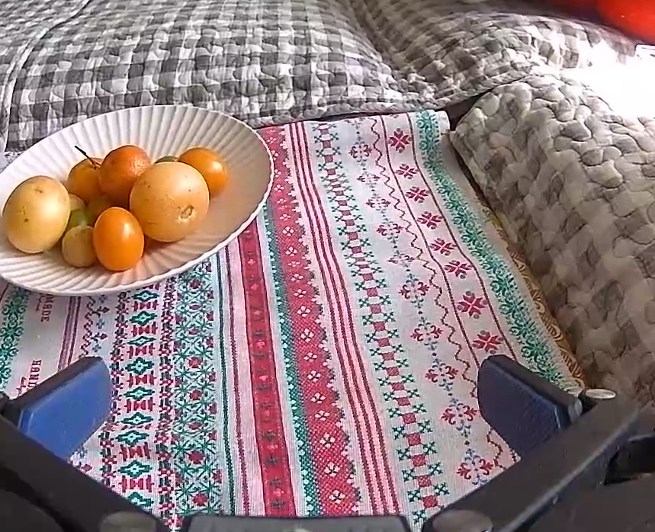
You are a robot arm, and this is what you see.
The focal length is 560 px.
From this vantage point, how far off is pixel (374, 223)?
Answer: 0.378 m.
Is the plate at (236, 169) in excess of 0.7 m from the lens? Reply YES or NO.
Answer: NO.
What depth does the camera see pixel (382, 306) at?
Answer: 0.327 m.
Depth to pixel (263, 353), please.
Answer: 0.308 m.
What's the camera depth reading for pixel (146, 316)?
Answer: 0.323 m.
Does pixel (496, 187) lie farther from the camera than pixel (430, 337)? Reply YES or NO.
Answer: YES.
